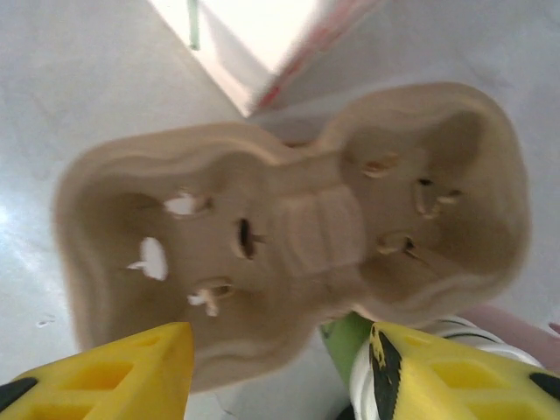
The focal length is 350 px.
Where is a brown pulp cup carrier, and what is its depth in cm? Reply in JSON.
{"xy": [394, 219], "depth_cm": 20.1}
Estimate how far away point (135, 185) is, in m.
0.14
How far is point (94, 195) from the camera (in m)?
0.14
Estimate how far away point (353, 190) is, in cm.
20.0
